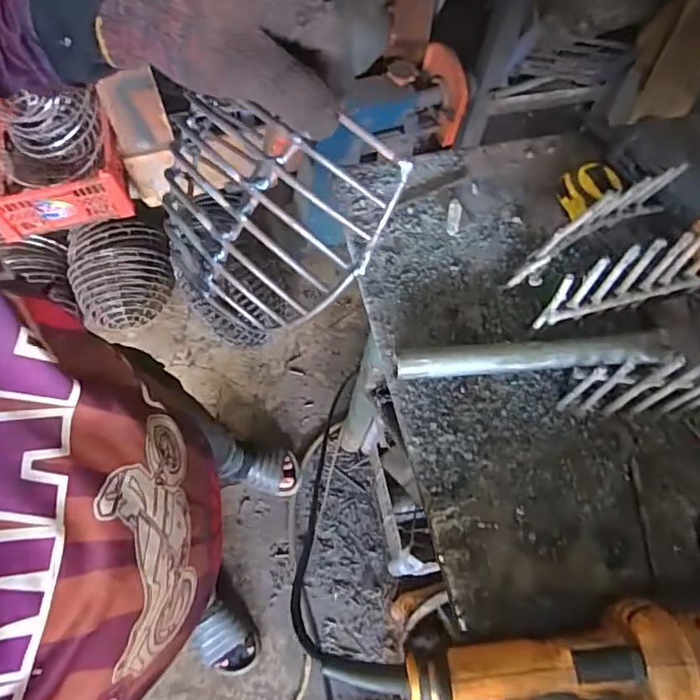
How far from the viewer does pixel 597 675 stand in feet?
1.069

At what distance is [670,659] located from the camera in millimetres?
316

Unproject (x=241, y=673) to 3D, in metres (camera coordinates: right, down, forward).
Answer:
(-0.216, 0.636, 1.119)

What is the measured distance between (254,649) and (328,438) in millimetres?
449

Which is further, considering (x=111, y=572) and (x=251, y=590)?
(x=251, y=590)

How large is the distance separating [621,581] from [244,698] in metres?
0.972

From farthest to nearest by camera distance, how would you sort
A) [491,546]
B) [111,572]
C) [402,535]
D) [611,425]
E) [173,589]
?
[402,535], [611,425], [491,546], [173,589], [111,572]

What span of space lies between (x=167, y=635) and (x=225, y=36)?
1.050 feet

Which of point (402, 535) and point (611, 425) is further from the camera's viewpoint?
point (402, 535)

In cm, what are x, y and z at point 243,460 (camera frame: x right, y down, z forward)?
(-22.8, 23.3, 117.1)

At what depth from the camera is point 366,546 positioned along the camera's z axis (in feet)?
3.993

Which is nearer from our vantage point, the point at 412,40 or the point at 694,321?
the point at 694,321

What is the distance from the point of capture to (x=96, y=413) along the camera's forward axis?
0.268 m

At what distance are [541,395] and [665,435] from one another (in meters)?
0.098

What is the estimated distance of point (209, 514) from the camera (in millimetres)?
350

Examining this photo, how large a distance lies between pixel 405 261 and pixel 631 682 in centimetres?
32.2

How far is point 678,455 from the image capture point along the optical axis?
1.411 feet

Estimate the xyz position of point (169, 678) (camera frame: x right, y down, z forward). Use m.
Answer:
(-0.361, 0.653, 1.127)

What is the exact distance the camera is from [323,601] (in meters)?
1.181

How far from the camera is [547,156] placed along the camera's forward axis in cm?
51.9

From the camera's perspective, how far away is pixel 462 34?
144.7 cm

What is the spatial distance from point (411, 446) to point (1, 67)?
0.352 metres

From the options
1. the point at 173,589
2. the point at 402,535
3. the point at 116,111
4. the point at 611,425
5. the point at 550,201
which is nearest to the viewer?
the point at 173,589
